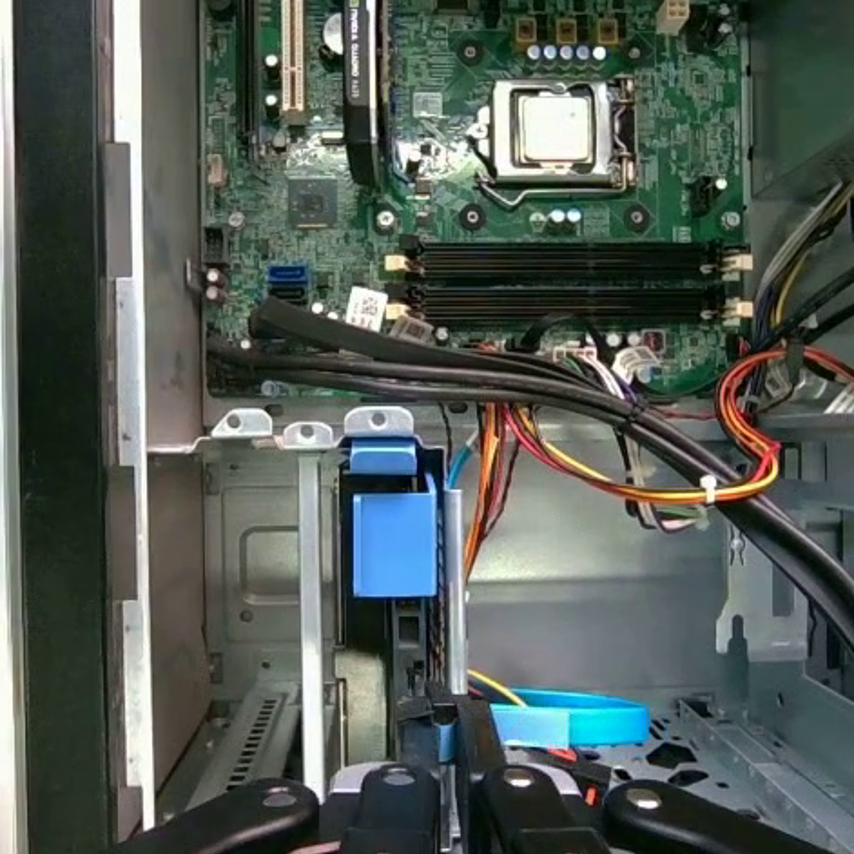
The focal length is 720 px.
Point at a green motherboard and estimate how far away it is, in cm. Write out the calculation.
Pixel: (283, 203)
Edges: (203, 169), (742, 169)
Apparent size = 742 - 203 = 539 px
Actual size ≈ 24.5 cm
Depth = focal length · actual size / apparent size = 720 · 24.5 / 539 = 32.7 cm
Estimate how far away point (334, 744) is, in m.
0.19
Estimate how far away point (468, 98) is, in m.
0.32
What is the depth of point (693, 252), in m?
0.32
